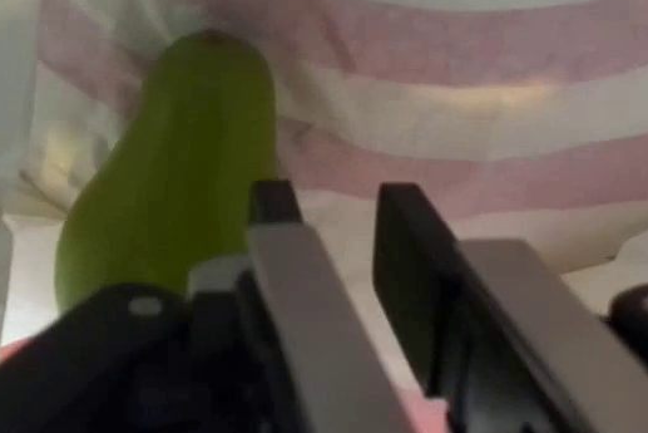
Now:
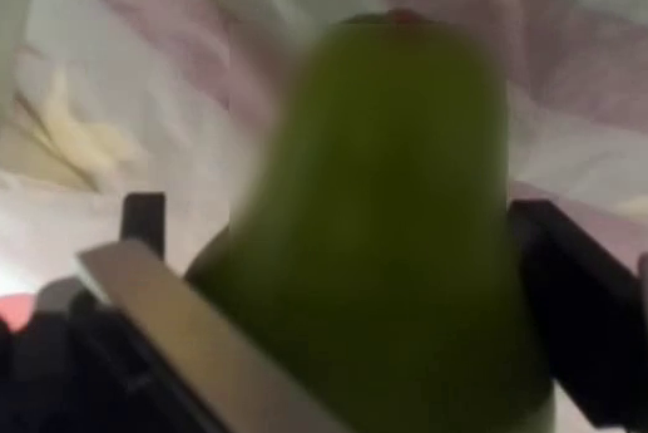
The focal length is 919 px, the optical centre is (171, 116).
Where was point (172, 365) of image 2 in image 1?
on the gripper
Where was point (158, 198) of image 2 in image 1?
on the gripper
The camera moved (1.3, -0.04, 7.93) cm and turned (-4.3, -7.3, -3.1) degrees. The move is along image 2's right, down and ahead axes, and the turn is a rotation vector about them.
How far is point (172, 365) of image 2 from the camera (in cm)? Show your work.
Match in image 1: it moves with the camera, so can't triangulate
Estimated depth ≈ 9.8 cm
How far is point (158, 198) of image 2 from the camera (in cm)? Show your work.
Match in image 1: it moves with the camera, so can't triangulate
Estimated depth ≈ 15.6 cm
